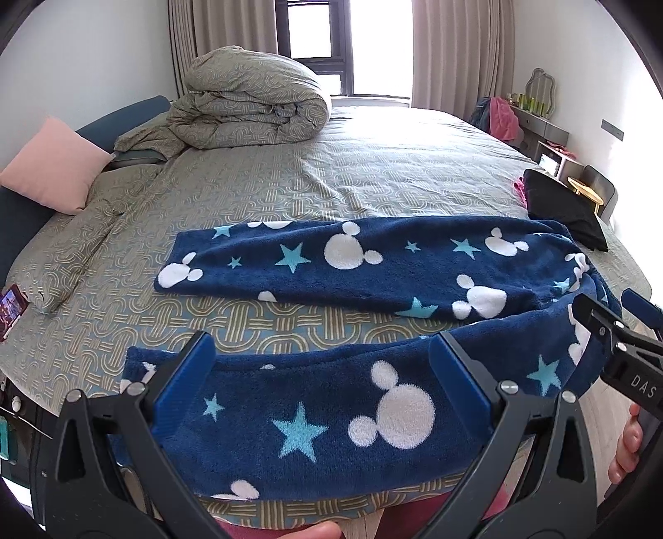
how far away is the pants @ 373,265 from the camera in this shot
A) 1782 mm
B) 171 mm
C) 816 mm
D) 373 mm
D
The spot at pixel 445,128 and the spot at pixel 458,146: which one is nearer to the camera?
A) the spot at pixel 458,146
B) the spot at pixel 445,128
A
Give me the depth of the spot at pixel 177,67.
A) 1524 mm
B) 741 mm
A
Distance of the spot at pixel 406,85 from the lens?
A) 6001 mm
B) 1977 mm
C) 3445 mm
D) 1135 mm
B
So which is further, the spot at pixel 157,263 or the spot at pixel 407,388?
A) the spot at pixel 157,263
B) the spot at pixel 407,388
A
